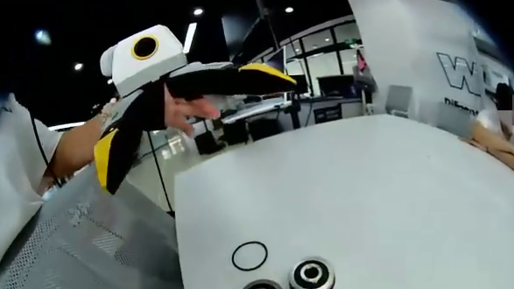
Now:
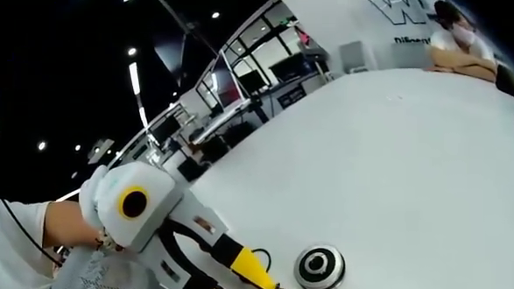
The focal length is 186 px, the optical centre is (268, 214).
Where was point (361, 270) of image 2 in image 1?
out of view
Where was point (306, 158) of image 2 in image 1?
[326, 177]
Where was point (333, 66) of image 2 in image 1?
[377, 101]
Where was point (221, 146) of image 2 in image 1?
[242, 132]
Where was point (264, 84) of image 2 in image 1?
[307, 91]
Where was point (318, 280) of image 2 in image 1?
[308, 288]
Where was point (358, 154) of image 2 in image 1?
[374, 192]
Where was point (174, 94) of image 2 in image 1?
hidden
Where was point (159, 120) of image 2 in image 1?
hidden
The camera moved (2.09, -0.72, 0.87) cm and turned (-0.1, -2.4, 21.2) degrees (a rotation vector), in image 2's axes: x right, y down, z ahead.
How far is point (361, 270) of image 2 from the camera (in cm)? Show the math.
Same point in image 1: out of view, so can't triangulate
Depth ~ 13.7 cm
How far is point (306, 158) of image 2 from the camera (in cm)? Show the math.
Same point in image 1: (326, 177)
Lens distortion: small
Corrected for the turn = (326, 177) rotated by (0.1, 2.4, -21.2) degrees = (317, 156)
Parallax in x = 317 - 306 = 11 px
Pixels from centre = 317 - 268 = 49 px
Depth = (focal length * move right - pixels from centre * move ahead) / parallax = (186 * 2.09 - 49 * 0.87) / 11 = (388.74 - 42.63) / 11 = 346.11 / 11 = 31.5 cm
